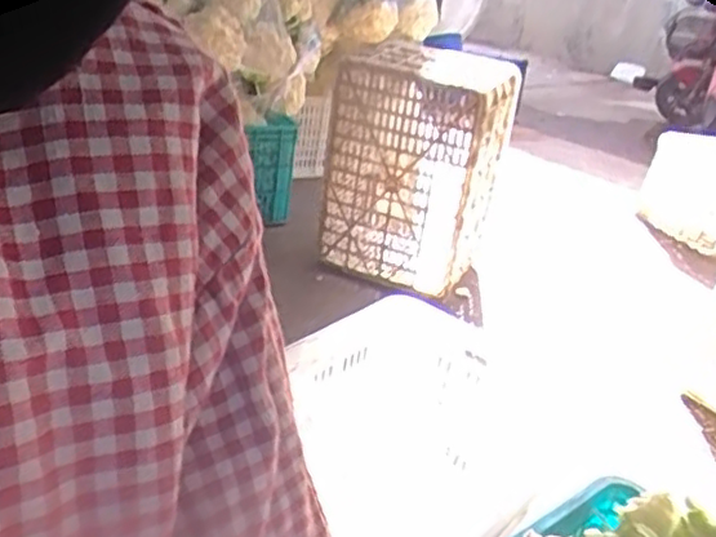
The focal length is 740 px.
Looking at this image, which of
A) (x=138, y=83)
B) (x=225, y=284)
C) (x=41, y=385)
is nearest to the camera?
(x=41, y=385)

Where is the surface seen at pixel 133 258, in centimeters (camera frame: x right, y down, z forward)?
(-5.0, -0.2, 16.5)

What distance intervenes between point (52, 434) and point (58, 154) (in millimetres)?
60

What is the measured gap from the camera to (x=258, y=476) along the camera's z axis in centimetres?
21.3

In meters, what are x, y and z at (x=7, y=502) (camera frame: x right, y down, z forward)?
(-0.069, 0.046, 0.145)

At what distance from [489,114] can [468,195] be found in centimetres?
17.3

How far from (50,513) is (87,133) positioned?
82mm

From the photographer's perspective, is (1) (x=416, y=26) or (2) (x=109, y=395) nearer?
(2) (x=109, y=395)

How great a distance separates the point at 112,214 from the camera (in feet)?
0.54

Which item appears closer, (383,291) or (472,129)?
(472,129)

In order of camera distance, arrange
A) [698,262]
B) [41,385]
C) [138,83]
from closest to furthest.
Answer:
[41,385] → [138,83] → [698,262]

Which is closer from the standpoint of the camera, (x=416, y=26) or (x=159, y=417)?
(x=159, y=417)

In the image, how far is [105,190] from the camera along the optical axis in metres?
0.16

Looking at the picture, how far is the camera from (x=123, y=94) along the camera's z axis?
0.17 metres

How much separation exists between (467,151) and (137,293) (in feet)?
4.55

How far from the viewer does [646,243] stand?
2.41m

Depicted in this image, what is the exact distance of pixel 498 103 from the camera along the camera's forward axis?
1549 millimetres

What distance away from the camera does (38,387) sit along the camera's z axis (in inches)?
5.88

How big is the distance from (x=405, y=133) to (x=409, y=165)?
67 millimetres

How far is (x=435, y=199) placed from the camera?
5.094 ft

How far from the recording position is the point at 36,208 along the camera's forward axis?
158 mm

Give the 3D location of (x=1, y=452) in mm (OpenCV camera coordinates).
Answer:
(-69, 36, 143)

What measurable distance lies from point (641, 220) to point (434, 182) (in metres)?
1.27
